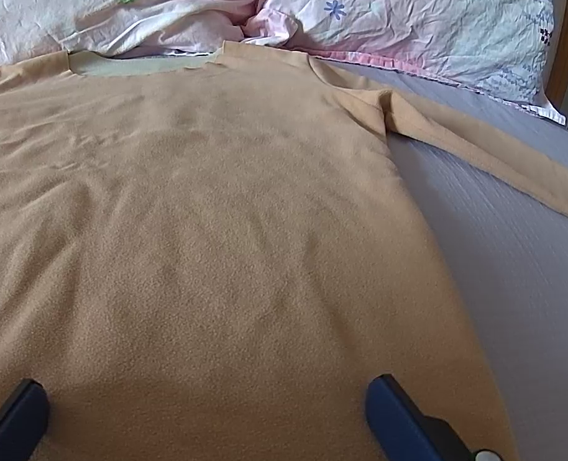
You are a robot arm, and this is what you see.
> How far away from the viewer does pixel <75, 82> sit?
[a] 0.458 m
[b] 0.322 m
b
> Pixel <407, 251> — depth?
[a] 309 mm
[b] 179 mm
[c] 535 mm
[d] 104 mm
b
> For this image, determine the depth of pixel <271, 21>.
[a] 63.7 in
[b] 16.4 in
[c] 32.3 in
b
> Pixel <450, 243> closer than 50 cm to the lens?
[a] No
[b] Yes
b
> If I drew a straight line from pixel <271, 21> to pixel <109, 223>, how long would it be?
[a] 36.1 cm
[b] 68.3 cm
a
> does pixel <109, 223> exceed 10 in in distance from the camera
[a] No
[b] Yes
a
